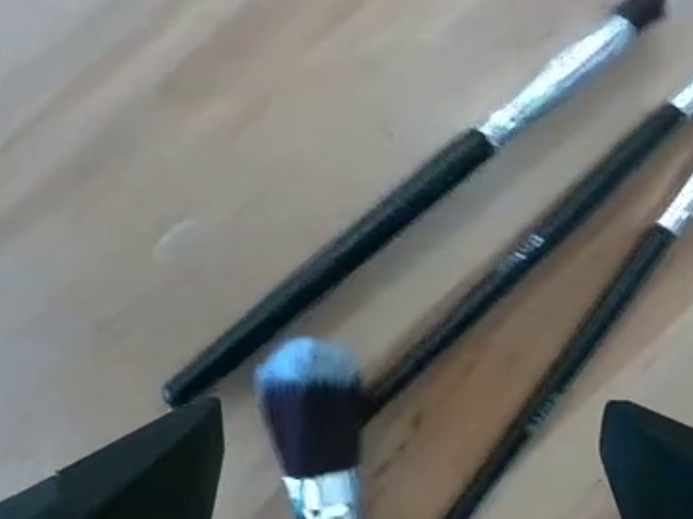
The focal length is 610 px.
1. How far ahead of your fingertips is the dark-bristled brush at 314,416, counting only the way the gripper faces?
Around 0.009 m
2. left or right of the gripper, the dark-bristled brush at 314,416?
Left
